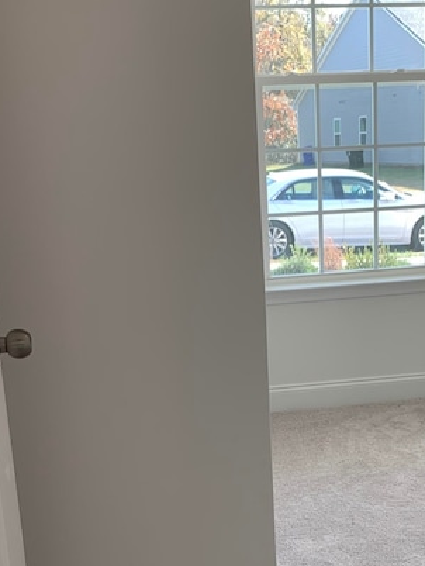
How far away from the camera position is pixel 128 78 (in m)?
1.73

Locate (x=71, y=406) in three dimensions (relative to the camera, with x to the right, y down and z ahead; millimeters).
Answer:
(-283, 248, 1800)

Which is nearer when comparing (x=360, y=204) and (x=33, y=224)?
(x=33, y=224)

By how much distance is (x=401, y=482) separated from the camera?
123 inches

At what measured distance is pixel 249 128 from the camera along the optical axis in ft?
5.81

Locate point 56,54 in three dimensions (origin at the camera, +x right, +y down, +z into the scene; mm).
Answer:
(-274, -403, 1704)

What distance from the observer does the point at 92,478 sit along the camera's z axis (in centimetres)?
183

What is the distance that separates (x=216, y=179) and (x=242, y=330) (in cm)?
30

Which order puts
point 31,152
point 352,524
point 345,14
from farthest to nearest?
point 345,14 → point 352,524 → point 31,152

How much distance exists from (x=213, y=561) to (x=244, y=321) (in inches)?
20.8

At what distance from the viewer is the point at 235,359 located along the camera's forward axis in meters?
1.83

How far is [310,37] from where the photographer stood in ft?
13.1

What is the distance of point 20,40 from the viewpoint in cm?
169

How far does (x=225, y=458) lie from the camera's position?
6.08 feet

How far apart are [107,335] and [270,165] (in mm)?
2394

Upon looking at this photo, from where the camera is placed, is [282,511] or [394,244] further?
[394,244]

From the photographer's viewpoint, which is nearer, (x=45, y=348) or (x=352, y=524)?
(x=45, y=348)

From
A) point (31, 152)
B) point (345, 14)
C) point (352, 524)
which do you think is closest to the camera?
point (31, 152)

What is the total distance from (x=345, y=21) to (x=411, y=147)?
61cm

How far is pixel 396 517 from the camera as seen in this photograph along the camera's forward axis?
285 cm

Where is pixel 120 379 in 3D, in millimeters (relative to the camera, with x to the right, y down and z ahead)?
(-185, 195, 1804)

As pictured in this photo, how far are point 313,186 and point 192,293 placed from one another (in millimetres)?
2386

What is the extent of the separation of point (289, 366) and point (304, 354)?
0.30 ft
